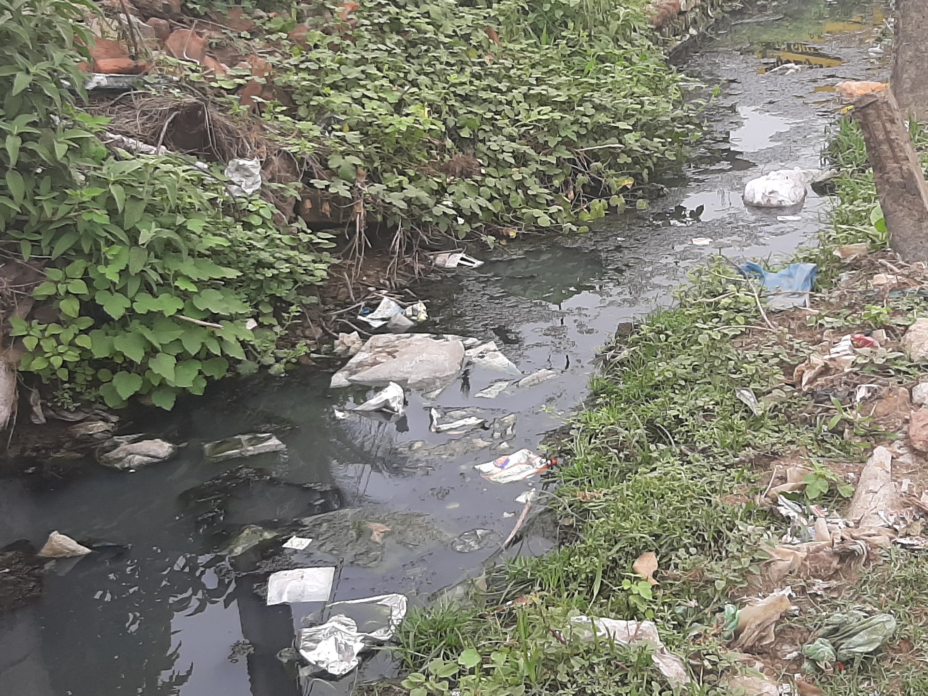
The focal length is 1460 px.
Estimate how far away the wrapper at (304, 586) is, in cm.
310.3
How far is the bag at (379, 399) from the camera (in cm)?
398.9
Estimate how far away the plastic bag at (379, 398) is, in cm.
398.9
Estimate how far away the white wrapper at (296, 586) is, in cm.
310.3
